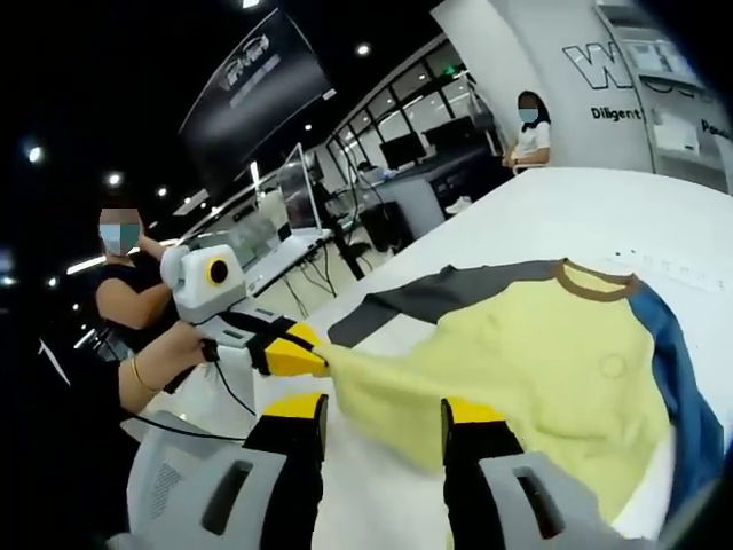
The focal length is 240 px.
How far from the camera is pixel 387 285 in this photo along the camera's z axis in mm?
505

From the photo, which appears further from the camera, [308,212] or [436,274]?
[308,212]

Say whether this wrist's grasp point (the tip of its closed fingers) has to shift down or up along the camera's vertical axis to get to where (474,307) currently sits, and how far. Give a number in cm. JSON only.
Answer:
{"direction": "up", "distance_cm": 2.6}

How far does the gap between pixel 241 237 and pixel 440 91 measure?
4908mm

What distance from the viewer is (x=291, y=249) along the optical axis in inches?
26.25

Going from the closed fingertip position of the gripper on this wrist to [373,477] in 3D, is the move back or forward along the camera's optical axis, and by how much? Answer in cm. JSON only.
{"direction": "forward", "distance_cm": 5.9}

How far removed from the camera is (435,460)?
0.172 m

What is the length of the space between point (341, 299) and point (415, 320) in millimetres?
227

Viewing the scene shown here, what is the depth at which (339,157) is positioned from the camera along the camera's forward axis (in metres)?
5.463

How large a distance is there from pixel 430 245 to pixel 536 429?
0.482 m

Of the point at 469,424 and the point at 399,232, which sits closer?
the point at 469,424

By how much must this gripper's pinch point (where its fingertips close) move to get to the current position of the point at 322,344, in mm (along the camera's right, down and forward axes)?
(-60, -7, 67)

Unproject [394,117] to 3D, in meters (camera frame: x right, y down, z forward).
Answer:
(0.267, -3.122, 3.661)

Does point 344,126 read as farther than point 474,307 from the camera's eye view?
Yes

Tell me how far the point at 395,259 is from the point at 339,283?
2097 millimetres

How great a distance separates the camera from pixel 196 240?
4.274 metres

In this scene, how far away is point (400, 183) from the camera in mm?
2179

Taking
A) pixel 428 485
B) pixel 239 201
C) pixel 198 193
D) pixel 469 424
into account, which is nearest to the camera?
pixel 469 424

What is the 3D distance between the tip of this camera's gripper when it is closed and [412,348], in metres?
0.202

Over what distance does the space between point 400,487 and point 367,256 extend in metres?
2.777

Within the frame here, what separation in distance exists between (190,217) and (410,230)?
15.698 ft

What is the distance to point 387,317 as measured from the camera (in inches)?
16.12

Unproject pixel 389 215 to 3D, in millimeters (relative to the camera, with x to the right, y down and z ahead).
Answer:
(103, -735, 2433)

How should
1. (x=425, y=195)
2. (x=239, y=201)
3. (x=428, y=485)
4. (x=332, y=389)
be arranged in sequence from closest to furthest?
1. (x=428, y=485)
2. (x=332, y=389)
3. (x=425, y=195)
4. (x=239, y=201)

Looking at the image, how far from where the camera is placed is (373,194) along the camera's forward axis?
267.5cm

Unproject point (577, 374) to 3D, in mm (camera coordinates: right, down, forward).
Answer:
(195, 86, 168)

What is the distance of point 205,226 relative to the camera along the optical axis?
169.90 inches
